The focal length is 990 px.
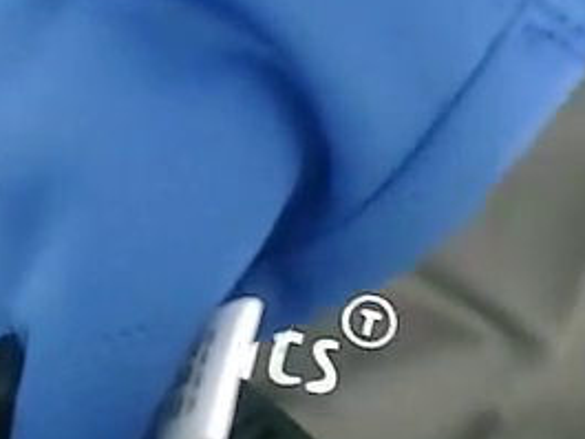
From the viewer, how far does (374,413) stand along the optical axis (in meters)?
0.220

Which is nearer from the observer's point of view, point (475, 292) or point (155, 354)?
point (155, 354)

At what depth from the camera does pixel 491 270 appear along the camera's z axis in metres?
0.226

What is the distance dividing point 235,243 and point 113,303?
14 millimetres

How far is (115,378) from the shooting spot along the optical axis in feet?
0.344

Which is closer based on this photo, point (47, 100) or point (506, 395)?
point (47, 100)

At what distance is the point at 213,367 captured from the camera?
0.109 meters

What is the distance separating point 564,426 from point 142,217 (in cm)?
16.0

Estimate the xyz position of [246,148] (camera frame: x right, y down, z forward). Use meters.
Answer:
(-0.005, -0.007, 0.101)

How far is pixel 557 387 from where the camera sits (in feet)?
0.766

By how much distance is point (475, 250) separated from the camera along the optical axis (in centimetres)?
22.5

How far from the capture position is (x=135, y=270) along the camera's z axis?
0.336 feet

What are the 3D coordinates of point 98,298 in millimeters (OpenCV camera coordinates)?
(-20, 8, 103)

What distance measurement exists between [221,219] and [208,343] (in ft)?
0.053

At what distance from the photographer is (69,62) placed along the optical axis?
0.104 meters

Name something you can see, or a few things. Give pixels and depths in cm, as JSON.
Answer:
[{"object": "blue shirt", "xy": [221, 27], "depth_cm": 10.0}, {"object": "olive-grey shirt", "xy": [552, 402], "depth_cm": 23.3}]
